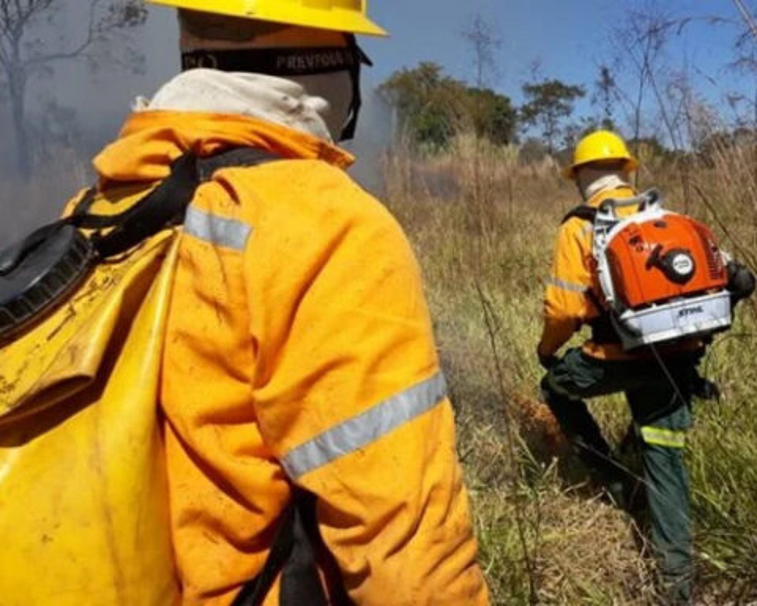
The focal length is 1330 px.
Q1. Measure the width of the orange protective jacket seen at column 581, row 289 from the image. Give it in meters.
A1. 0.54 m

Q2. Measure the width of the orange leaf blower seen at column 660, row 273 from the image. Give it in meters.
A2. 0.37 m

